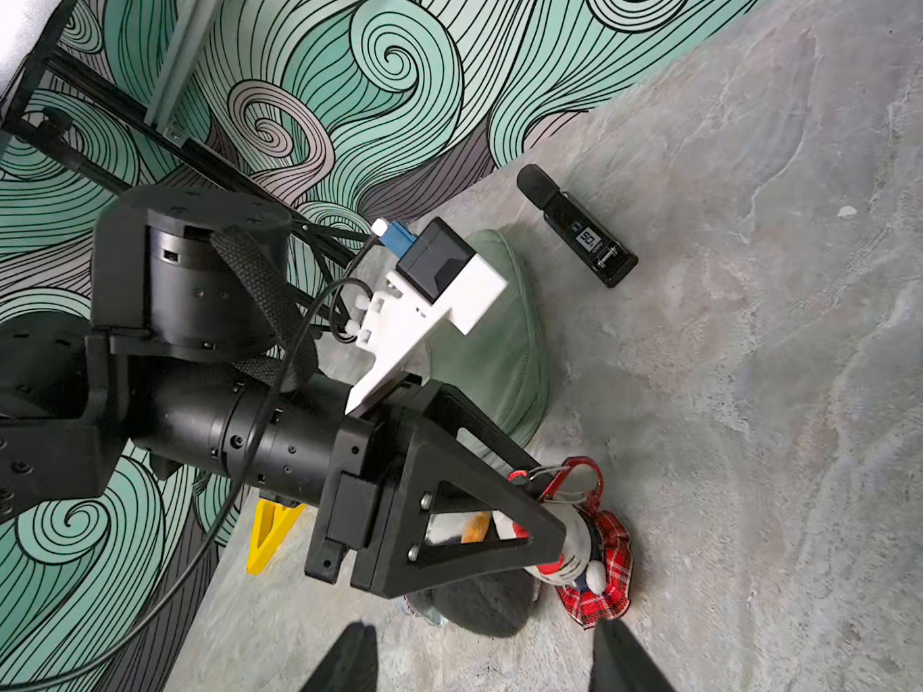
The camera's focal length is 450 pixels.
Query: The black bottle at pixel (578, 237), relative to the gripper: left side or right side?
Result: right
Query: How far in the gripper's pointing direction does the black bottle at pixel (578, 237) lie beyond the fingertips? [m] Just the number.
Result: 0.299
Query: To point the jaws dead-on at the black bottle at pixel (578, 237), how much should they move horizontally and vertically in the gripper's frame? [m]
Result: 0.081 to the right; 0.032 down
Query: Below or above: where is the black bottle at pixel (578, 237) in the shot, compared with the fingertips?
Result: above
